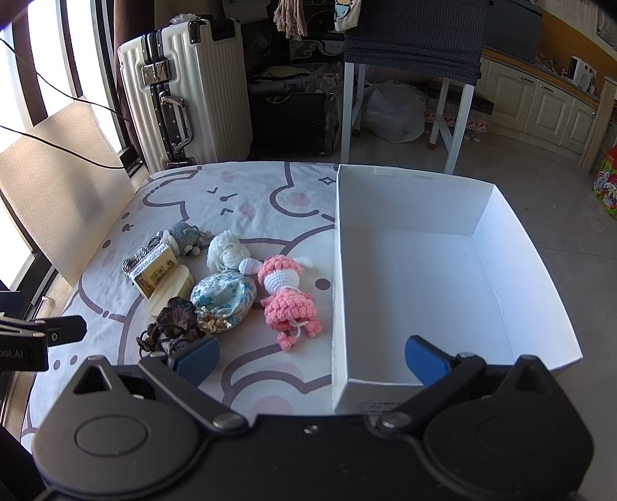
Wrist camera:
- distance from camera to the spot at pixel (x=369, y=36): 65.7 cm
- the spot at pixel (x=98, y=126) camera depth: 46.3 cm
- camera range to the spot at pixel (x=233, y=320): 33.9 cm
